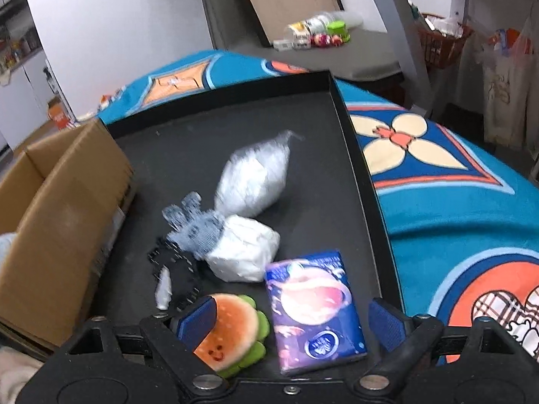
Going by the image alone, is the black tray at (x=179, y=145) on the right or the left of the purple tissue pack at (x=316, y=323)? Left.
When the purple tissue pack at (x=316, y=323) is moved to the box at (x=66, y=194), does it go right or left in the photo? Left.
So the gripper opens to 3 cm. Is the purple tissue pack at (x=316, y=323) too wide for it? Yes.
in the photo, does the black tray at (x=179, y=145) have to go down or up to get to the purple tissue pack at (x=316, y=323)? Down.
